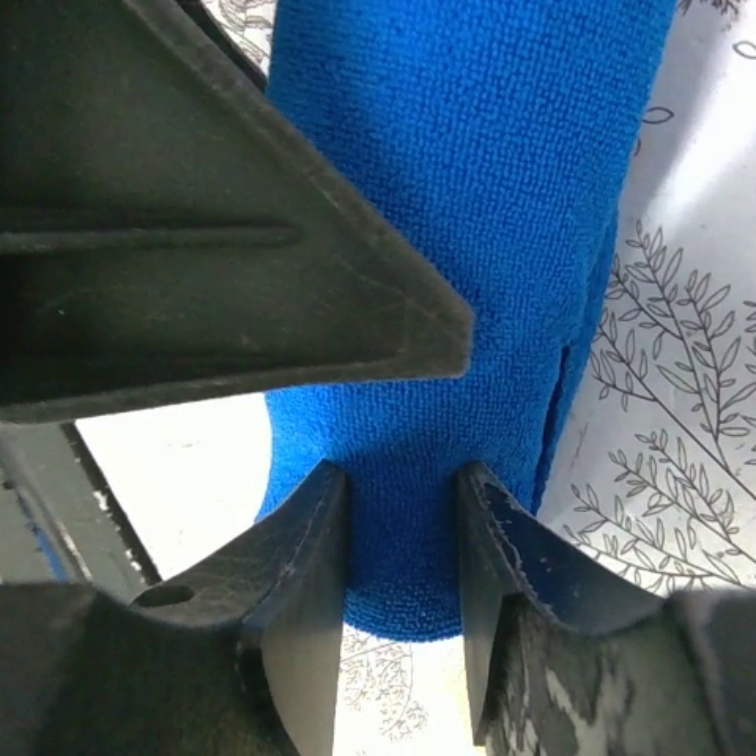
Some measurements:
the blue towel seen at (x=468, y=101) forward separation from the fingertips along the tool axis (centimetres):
2.6
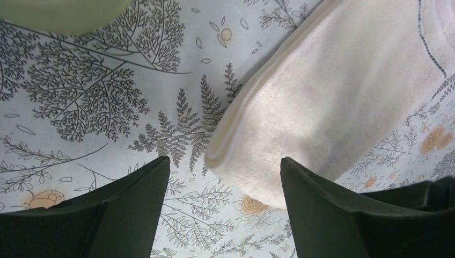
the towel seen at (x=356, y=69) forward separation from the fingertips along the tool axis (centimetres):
8.6
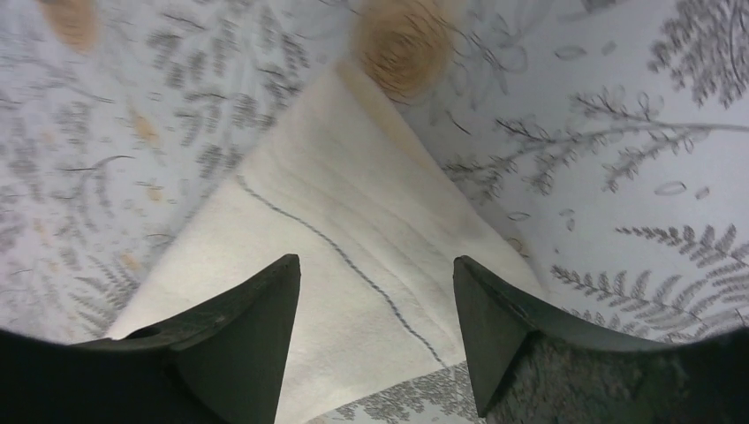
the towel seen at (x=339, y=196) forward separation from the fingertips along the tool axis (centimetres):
4.1
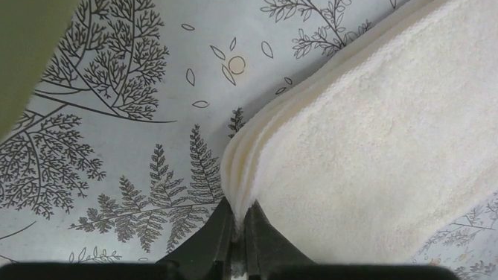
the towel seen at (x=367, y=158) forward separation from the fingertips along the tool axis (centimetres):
2.9
